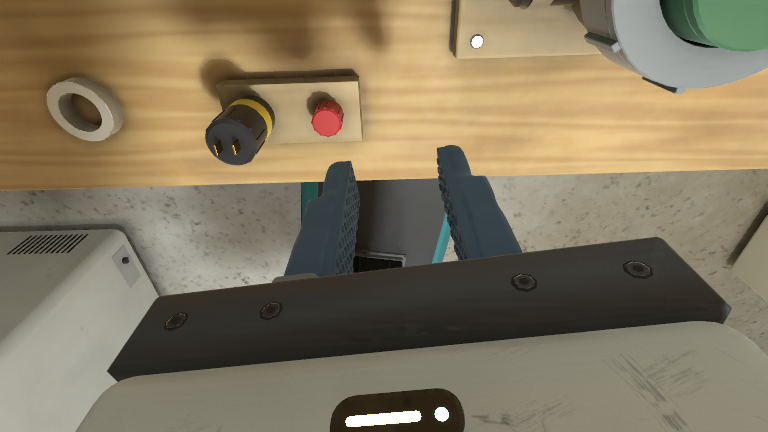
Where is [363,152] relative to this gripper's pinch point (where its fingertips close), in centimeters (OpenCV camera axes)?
(-2.1, -2.8, 10.7)

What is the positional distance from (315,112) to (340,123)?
0.02 metres

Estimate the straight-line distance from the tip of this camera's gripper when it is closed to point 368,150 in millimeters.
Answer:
112

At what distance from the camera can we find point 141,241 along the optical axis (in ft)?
4.51

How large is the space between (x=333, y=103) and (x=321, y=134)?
21mm

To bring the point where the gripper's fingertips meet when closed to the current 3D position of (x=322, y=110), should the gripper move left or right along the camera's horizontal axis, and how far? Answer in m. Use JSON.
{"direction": "left", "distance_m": 0.043}

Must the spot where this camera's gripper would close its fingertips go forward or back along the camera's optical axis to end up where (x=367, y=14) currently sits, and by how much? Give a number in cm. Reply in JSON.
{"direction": "forward", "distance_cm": 5.6}

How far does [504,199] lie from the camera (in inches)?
50.11

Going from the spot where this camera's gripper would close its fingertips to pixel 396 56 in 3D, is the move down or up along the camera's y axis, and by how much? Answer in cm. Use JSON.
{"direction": "up", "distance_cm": 8.3}

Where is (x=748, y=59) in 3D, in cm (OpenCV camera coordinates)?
(14.3, -6.2, 14.3)

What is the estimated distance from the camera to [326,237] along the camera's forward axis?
0.11 metres

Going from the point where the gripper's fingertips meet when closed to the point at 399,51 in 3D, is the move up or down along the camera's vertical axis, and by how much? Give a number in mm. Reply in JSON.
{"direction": "up", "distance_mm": 85}

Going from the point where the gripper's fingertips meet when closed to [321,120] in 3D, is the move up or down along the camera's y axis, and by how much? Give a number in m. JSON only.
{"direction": "up", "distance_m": 0.040}

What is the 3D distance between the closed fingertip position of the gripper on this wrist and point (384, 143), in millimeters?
109

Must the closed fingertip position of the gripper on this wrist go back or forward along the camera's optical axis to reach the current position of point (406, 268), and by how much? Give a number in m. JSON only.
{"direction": "back", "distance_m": 0.085}

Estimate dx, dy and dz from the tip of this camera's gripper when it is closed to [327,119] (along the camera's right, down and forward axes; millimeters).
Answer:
(-40, -40, 60)

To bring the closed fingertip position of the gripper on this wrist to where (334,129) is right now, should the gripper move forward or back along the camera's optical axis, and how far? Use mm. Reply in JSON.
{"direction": "forward", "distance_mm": 64}

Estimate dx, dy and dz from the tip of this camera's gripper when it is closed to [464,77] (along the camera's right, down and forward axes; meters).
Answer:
(0.047, -0.072, 0.077)

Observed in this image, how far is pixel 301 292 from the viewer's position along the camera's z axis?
3.04 inches
